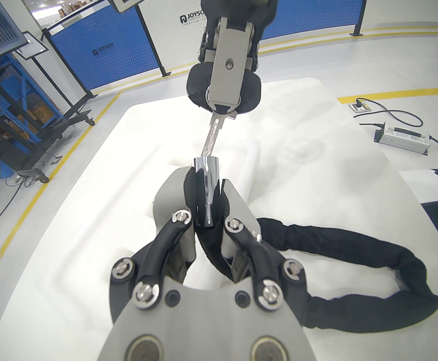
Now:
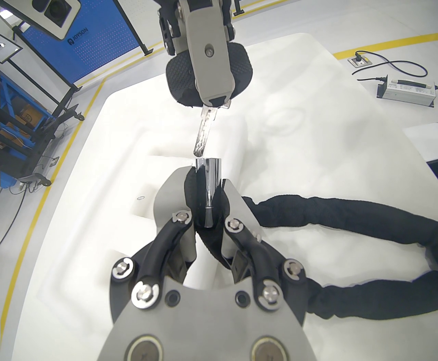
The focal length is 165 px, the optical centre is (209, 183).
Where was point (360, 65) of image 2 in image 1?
[360, 111]
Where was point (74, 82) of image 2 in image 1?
[91, 90]
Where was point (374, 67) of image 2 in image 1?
[373, 114]
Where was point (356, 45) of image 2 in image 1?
[357, 92]
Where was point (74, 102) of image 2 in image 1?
[88, 107]
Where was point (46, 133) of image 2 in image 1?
[54, 132]
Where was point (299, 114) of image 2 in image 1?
[306, 146]
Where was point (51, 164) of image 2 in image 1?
[52, 162]
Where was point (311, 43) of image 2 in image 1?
[319, 88]
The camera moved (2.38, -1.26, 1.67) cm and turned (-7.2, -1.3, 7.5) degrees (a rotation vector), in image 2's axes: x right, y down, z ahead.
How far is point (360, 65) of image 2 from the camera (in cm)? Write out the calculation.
Same point in image 1: (360, 111)
Lens distortion: too large to triangulate
Depth ≈ 105.3 cm
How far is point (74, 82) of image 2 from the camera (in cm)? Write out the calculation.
Same point in image 1: (91, 90)
Lens distortion: too large to triangulate
Depth ≈ 278.4 cm
